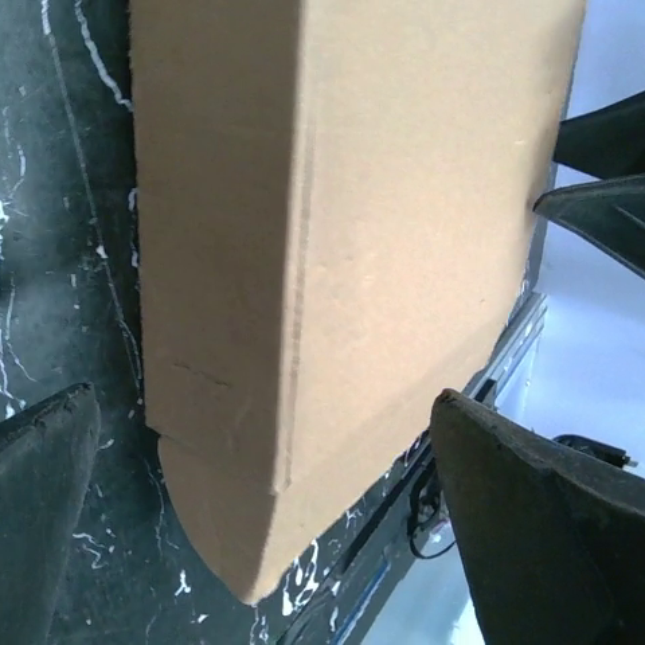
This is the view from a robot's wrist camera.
the cardboard at column 347, row 120 horizontal side vs hand ... right
the cardboard at column 347, row 120 offset from the fingertips along pointing direction (millimeters) ... 58
